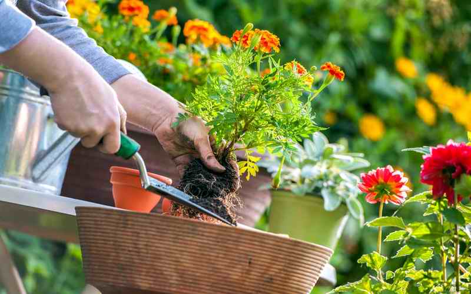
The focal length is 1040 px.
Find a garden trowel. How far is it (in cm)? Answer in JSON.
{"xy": [156, 184], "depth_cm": 156.4}
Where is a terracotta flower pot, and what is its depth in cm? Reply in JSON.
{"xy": [133, 190], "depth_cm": 180.0}
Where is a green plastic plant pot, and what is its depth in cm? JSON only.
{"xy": [306, 219], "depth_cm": 229.7}
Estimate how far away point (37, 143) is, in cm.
197.0
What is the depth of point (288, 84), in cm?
161.8
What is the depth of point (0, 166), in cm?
193.4
